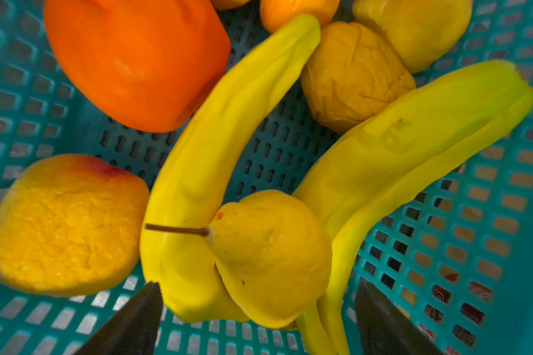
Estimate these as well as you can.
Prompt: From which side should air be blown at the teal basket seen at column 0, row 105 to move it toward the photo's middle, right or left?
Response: Left.

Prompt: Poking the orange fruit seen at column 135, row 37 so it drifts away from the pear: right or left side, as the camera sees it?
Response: Right.

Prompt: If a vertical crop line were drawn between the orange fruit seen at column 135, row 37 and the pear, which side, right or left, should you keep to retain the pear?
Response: Right.

